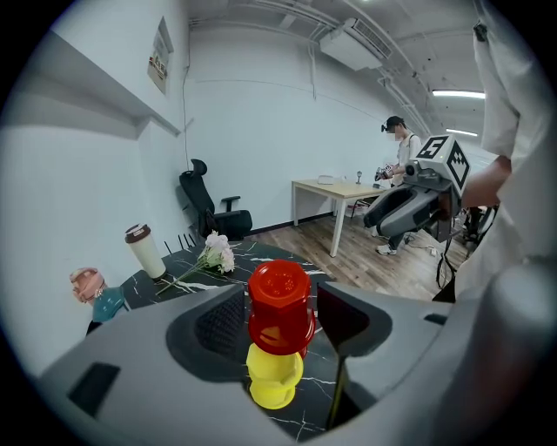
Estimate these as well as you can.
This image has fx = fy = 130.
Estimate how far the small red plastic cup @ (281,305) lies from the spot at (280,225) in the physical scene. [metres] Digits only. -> 2.04
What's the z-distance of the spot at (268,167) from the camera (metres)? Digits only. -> 1.69
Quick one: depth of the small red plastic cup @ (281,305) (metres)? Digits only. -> 0.08
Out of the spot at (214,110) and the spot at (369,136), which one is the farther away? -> spot at (369,136)
